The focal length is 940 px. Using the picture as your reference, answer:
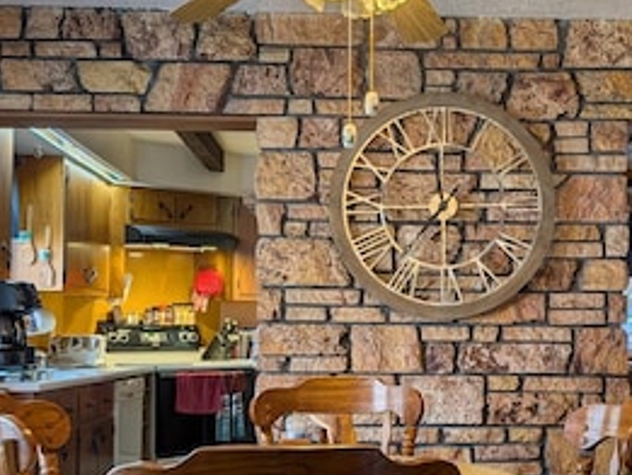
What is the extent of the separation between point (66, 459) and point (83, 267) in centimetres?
222

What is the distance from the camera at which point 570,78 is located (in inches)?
150

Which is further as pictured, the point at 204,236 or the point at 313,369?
the point at 204,236

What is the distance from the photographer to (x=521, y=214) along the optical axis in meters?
3.75

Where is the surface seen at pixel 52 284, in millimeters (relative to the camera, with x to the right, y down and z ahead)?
(-1542, 290, 5821)

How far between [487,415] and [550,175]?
3.30 ft

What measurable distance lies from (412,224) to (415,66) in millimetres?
643

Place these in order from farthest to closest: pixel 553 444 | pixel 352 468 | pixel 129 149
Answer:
pixel 129 149
pixel 553 444
pixel 352 468

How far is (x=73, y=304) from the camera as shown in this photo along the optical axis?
690 centimetres

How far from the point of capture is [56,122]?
403cm

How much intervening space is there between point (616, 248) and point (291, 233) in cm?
133

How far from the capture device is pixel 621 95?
378 cm

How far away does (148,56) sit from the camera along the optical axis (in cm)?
393

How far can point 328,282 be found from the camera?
381 centimetres

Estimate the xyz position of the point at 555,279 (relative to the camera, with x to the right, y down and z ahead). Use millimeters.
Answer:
(981, 172, 3751)

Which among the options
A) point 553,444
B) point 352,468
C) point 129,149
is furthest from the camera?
point 129,149

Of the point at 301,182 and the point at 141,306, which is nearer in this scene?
the point at 301,182

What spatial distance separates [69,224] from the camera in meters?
6.20

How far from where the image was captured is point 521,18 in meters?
3.83

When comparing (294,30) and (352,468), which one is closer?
(352,468)

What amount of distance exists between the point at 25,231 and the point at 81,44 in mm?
2029

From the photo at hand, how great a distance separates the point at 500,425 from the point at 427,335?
469mm

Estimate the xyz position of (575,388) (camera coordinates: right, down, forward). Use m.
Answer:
(1.06, 0.62, 3.70)
